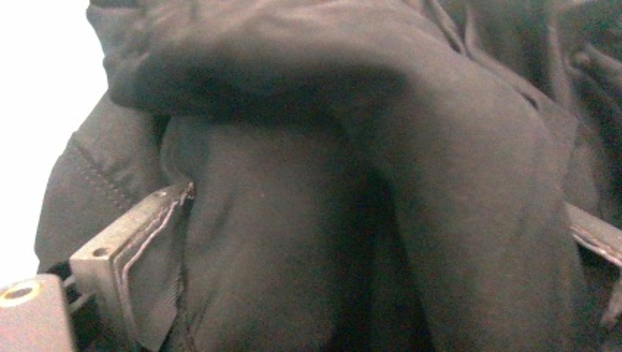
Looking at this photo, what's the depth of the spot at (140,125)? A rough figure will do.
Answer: About 11 cm from the camera.
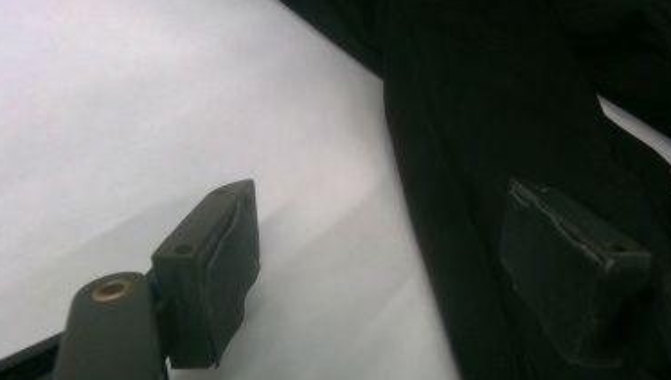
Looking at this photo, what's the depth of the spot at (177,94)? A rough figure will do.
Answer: About 13 cm from the camera.
